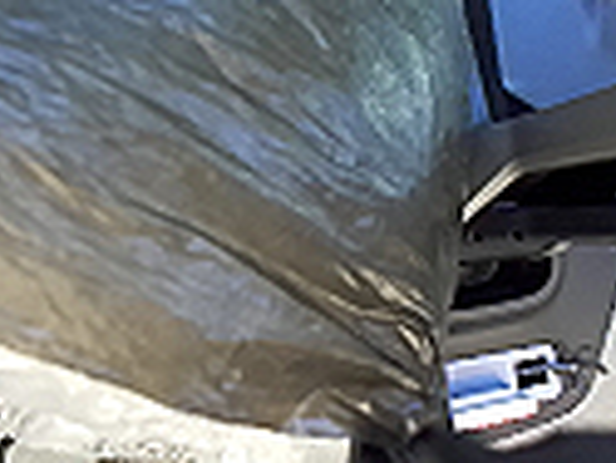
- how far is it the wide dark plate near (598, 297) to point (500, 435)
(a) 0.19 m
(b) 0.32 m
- a
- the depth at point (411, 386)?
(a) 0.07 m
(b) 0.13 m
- b
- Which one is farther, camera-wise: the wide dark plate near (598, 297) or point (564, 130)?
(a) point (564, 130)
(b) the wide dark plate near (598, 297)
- b
